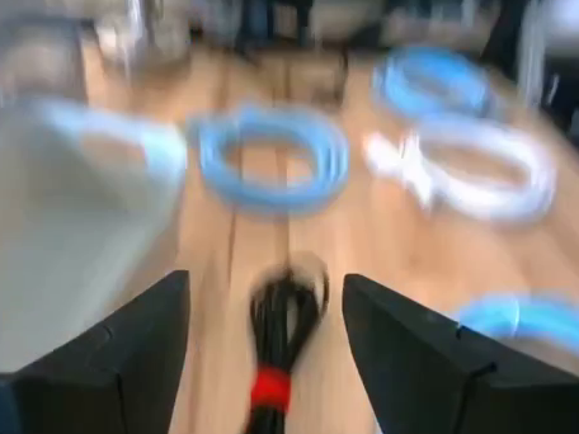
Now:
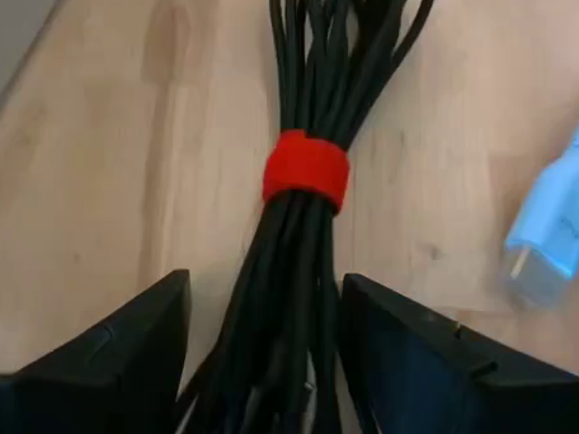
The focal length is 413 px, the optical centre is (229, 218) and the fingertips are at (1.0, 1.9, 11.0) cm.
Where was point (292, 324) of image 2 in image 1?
out of view
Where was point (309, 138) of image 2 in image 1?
[270, 367]
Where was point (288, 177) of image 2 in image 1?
[263, 389]
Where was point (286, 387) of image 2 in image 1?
out of view
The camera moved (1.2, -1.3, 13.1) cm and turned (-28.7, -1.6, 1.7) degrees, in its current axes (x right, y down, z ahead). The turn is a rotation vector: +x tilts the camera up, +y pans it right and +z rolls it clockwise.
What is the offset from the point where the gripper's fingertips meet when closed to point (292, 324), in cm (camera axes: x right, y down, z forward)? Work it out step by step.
In image 1: out of view, so can't triangulate
Depth by eye ≈ 9.4 cm
Right of the camera = (x - centre x) × depth / focal length = (292 - 229) × 9.4 / 413 = 1.4 cm
Down from the camera = (y - centre y) × depth / focal length = (324 - 218) × 9.4 / 413 = 2.4 cm
From the fingertips = (right, down, depth) - fingertips = (1.4, 2.4, 9.4) - (1.0, 1.9, 11.0) = (0.4, 0.5, -1.6) cm
Between the fingers? yes
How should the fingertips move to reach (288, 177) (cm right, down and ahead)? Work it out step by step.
In image 1: (263, 389)
Lens distortion: small, but the shift is too small to rely on once the turn is undone
Depth by eye ≈ 10.1 cm
Right of the camera = (x - centre x) × depth / focal length = (288 - 229) × 10.1 / 413 = 1.4 cm
Down from the camera = (y - centre y) × depth / focal length = (177 - 218) × 10.1 / 413 = -1.0 cm
From the fingertips = (right, down, depth) - fingertips = (1.4, -1.0, 10.1) - (1.0, 1.9, 11.0) = (0.4, -2.9, -0.9) cm
Between the fingers? no
